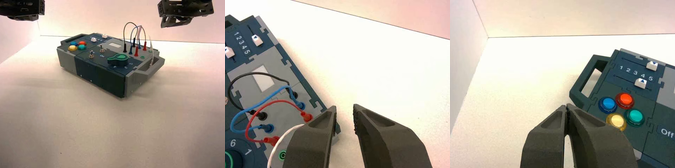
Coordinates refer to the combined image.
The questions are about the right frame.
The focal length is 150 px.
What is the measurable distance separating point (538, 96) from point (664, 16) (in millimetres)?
456

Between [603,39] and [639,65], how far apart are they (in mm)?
211

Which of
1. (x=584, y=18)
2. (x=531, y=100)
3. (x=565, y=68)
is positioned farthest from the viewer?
(x=584, y=18)

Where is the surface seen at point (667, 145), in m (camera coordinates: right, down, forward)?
(0.161, 0.096, 0.239)

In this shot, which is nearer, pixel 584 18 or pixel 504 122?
pixel 504 122

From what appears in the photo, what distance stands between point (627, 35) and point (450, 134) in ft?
1.914

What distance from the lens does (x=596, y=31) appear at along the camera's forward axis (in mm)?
517

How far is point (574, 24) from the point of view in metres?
0.495

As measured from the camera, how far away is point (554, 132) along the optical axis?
83 mm

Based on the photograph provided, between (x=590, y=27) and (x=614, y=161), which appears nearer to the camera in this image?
(x=614, y=161)

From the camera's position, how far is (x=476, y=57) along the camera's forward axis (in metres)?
0.448

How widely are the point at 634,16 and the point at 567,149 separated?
44.0cm

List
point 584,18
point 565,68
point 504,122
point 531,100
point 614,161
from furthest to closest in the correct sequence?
1. point 584,18
2. point 565,68
3. point 531,100
4. point 504,122
5. point 614,161

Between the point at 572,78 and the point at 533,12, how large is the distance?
23.8 centimetres

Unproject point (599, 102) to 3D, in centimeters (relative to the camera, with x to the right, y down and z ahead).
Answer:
(6.6, 3.4, 27.9)

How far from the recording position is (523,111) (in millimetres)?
365

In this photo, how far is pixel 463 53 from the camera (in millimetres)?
386

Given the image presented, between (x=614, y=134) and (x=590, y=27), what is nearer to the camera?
(x=614, y=134)

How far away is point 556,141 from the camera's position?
2.90 inches

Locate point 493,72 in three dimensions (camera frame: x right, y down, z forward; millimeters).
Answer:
(-202, -34, 436)

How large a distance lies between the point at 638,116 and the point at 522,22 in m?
0.428

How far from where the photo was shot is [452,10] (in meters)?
0.350

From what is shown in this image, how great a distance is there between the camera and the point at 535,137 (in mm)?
76
